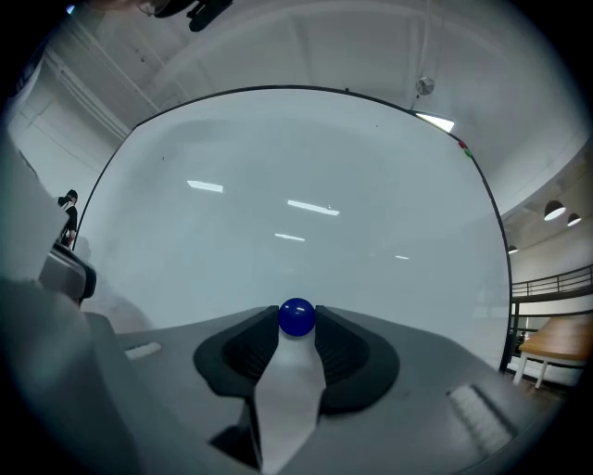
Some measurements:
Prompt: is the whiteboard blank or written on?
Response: The whiteboard looks blank, with only light reflections on it.

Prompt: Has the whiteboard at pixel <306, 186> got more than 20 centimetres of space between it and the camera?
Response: no

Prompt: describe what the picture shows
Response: A fisheye view of a gripper with dark fingers holding a shiny blue ball in front of a large whiteboard, with a wooden table off to the right.

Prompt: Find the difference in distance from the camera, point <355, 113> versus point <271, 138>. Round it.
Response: 3 centimetres

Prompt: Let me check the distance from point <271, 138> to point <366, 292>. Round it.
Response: 23 centimetres

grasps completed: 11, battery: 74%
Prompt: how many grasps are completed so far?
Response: 11 grasps

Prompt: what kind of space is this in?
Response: It's an indoor room with a high white ceiling, exposed pipes and hanging lamps.

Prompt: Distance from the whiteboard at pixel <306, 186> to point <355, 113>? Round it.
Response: 22 centimetres

